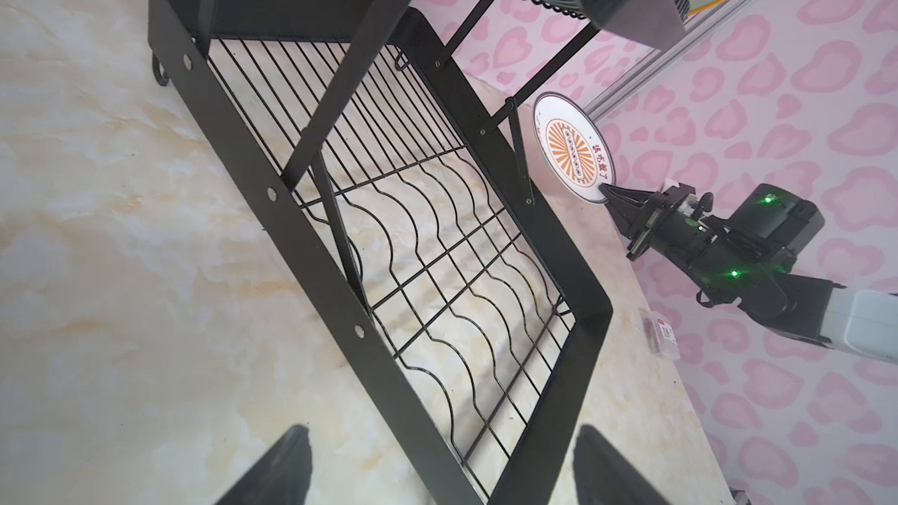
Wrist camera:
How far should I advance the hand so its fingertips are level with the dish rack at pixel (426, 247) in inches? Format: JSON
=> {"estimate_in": 9.0}
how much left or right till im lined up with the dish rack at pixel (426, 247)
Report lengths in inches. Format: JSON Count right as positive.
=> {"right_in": -0.3}
